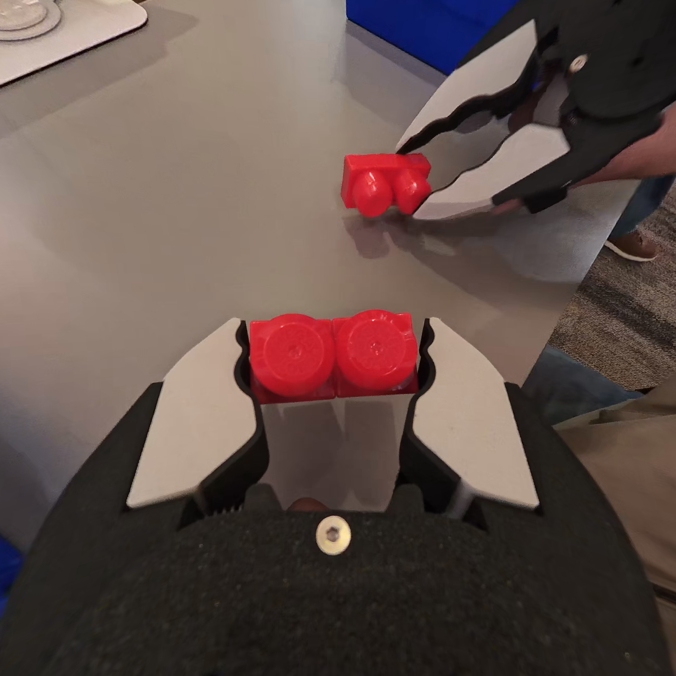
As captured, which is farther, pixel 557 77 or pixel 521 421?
pixel 557 77

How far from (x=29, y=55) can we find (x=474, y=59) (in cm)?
43.2

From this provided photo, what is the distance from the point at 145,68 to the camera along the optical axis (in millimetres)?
301

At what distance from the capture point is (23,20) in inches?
11.68

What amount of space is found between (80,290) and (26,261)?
0.05m

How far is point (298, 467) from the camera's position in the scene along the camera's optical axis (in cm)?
17.5

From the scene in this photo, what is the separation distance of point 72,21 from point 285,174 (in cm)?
32.4

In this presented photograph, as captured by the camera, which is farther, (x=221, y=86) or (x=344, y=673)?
(x=221, y=86)

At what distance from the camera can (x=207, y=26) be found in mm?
335

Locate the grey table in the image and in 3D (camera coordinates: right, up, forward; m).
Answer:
[183,219], at (-0.129, 0.099, 0.236)

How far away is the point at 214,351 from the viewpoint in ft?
0.33

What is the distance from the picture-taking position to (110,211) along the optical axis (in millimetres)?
234

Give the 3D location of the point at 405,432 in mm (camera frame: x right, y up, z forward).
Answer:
(17, -24, 73)

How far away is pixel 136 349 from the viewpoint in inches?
7.67

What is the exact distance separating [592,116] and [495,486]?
0.19m

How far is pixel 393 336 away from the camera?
0.298 feet

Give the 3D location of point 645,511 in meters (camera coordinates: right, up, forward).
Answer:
(0.220, -0.124, 0.203)

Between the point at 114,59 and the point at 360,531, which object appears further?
the point at 114,59
